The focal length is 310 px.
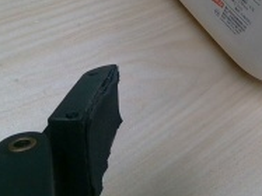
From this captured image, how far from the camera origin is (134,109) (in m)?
0.154

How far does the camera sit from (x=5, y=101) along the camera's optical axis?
154mm

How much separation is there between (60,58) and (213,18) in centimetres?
8.4

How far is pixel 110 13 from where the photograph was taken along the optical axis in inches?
7.26

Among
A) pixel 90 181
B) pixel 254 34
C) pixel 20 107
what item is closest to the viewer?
pixel 90 181

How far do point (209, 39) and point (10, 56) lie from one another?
0.111 m

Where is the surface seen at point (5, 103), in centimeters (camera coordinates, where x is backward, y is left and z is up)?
(-15.4, 5.9, -0.2)

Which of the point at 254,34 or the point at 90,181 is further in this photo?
the point at 254,34

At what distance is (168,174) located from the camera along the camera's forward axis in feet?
0.459

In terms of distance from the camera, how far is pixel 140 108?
0.155 metres

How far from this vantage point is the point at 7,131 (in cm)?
14.7

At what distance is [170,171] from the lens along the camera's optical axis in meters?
0.140

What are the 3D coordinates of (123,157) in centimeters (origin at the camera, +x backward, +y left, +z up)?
(-14.3, 0.3, -2.7)

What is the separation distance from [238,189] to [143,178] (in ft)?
0.144

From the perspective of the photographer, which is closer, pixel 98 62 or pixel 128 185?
pixel 128 185

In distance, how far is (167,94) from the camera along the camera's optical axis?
0.523 feet

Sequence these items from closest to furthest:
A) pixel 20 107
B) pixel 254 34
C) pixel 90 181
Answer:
pixel 90 181, pixel 254 34, pixel 20 107

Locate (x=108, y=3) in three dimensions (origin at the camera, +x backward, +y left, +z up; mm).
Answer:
(-188, 13, 59)

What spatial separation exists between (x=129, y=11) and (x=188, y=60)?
4.9 cm

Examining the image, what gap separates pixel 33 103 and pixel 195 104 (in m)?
0.080

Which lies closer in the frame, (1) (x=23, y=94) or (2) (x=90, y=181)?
(2) (x=90, y=181)

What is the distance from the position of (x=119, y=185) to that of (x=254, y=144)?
0.068 meters

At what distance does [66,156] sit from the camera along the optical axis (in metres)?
0.073
